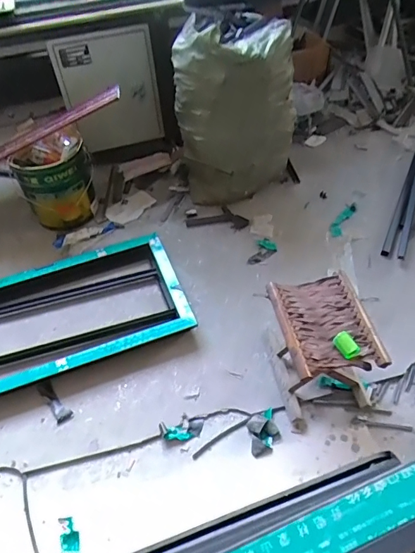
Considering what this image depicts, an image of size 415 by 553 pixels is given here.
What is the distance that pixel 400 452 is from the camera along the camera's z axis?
127.0 cm

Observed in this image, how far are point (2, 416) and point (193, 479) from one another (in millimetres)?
626

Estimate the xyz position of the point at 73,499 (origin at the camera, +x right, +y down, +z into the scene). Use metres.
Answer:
(-0.367, 0.610, 1.209)

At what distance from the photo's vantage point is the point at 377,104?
226.1 centimetres

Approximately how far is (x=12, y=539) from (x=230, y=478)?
59.4 centimetres

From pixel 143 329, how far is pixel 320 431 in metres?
0.652

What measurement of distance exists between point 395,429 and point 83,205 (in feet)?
4.700

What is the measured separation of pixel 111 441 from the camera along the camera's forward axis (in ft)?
4.283

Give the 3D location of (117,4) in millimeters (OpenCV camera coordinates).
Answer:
(-356, -1072, 1745)

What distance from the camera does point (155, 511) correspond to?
1.205 metres

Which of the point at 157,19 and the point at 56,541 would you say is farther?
the point at 157,19

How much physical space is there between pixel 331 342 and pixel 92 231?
1169 millimetres

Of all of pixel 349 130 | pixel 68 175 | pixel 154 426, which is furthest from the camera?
pixel 349 130

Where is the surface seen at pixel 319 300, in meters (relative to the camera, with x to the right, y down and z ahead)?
(0.326, 0.069, 1.283)

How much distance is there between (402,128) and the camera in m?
2.181

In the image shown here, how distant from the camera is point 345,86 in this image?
2325 millimetres

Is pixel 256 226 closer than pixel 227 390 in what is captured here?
No

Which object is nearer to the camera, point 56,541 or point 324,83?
point 56,541

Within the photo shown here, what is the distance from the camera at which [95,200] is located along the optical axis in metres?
1.979

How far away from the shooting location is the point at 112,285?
66.94 inches

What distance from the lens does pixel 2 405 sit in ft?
4.588

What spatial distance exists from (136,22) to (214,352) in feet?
4.454

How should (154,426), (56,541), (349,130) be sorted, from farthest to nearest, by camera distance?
(349,130)
(154,426)
(56,541)
